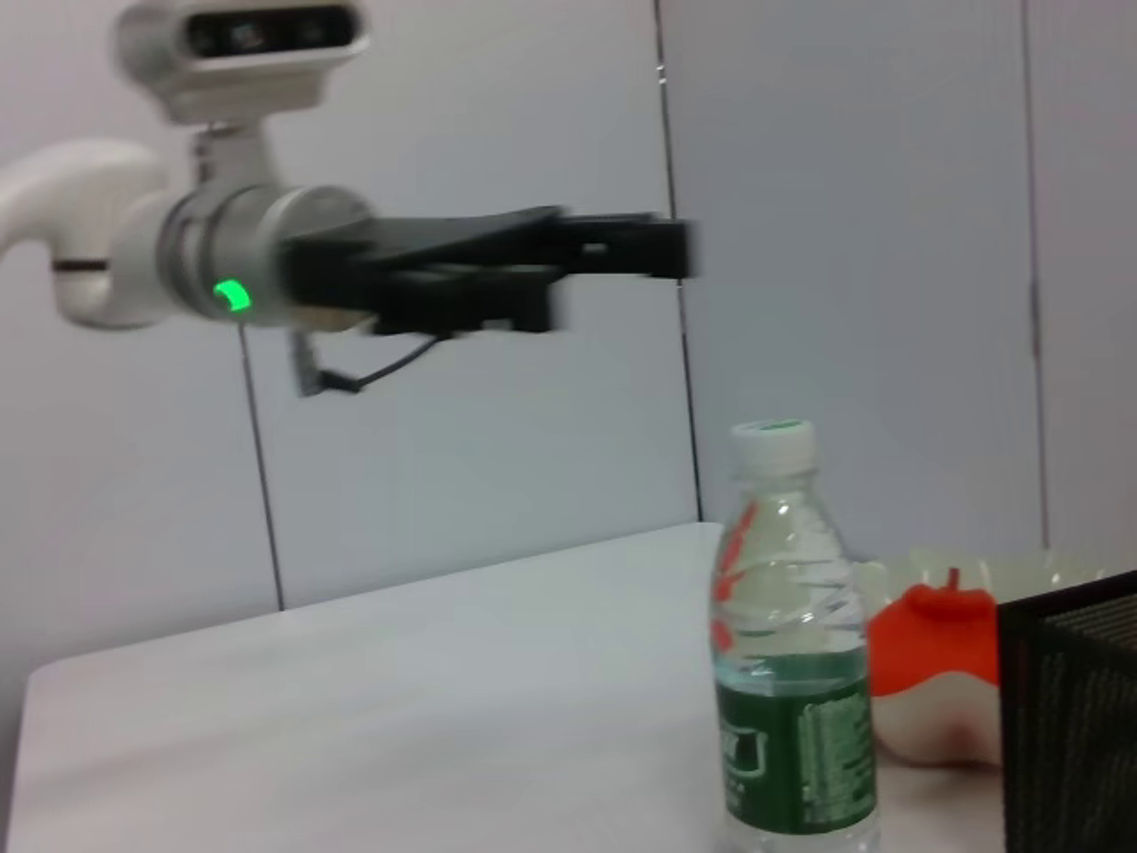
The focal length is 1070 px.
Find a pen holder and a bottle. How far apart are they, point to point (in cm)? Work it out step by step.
Pen holder: pixel (1075, 709), depth: about 35.8 cm
Bottle: pixel (780, 658), depth: about 40.5 cm
Offset in the image plane: about 8.8 cm
Depth offset = 40.5 - 35.8 = 4.7 cm
Total distance = sqrt(offset in the image plane^2 + depth offset^2) = sqrt(8.8^2 + 4.7^2) = 10.0 cm
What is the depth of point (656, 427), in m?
1.03
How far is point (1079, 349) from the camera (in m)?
0.65
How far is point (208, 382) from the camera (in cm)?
86.8
